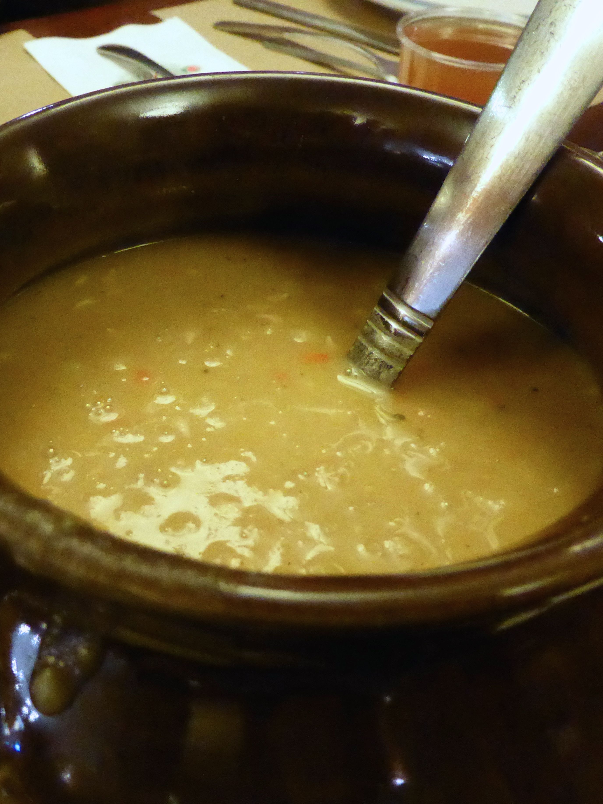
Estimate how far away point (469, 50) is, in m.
0.37
